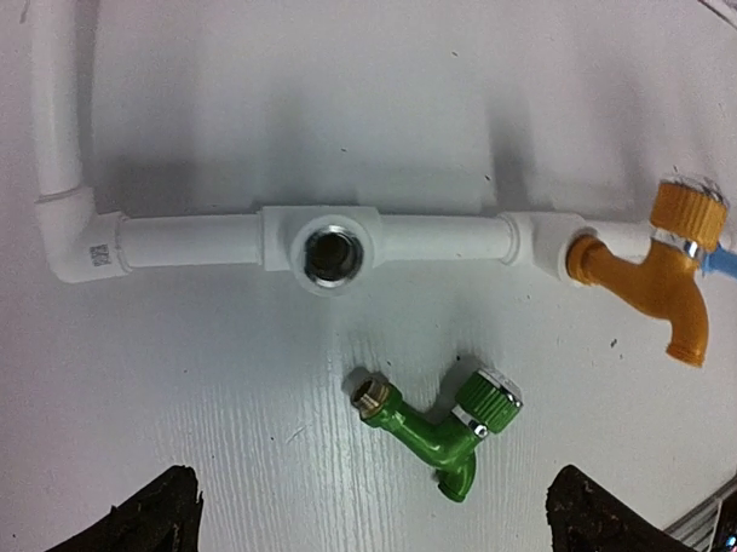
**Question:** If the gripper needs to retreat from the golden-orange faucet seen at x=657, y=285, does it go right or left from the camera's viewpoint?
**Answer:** Left

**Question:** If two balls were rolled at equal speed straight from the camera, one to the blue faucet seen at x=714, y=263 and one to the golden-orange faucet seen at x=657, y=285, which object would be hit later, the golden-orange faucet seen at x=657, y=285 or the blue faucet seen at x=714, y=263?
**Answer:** The blue faucet

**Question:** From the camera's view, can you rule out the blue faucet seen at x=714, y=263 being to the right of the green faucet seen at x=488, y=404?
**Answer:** No

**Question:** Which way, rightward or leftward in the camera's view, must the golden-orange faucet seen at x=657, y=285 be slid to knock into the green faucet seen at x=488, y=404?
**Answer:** Leftward

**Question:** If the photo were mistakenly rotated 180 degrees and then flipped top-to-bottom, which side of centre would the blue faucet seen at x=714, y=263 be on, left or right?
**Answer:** Left

